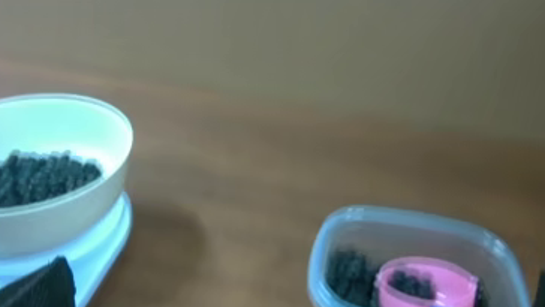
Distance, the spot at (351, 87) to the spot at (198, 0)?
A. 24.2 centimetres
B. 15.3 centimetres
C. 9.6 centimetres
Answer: A
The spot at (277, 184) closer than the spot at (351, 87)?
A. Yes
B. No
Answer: A
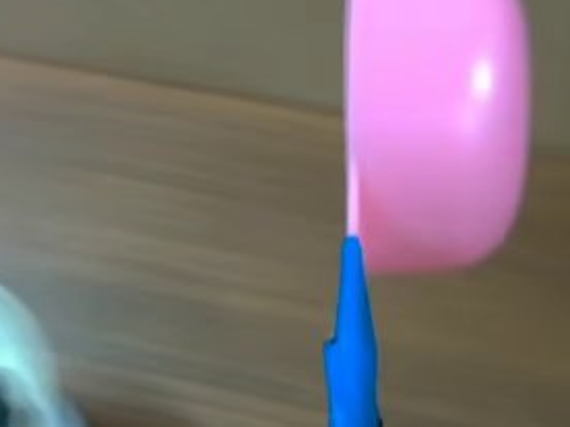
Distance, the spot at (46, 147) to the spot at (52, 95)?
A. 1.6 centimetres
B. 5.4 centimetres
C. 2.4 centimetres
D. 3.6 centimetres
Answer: B
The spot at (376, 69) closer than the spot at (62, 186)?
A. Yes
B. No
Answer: A
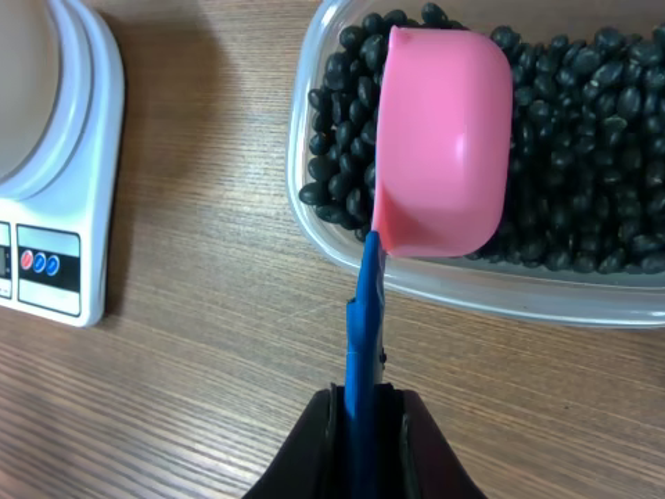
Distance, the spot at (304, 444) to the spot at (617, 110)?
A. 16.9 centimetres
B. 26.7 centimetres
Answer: A
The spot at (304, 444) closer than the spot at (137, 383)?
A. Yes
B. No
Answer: A
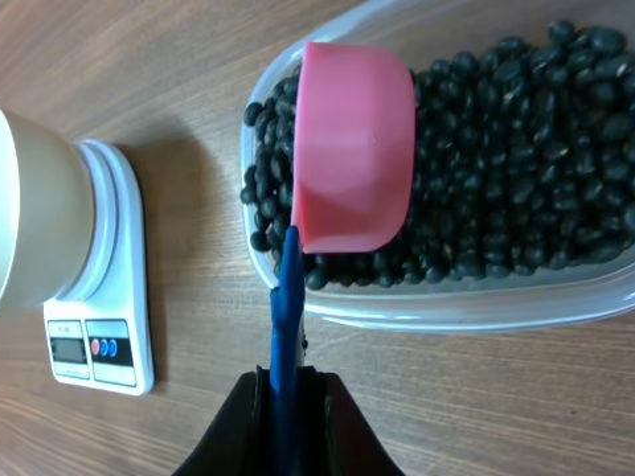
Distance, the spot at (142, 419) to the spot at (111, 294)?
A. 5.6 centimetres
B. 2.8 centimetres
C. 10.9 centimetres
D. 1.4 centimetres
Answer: C
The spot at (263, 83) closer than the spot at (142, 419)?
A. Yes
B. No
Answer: A
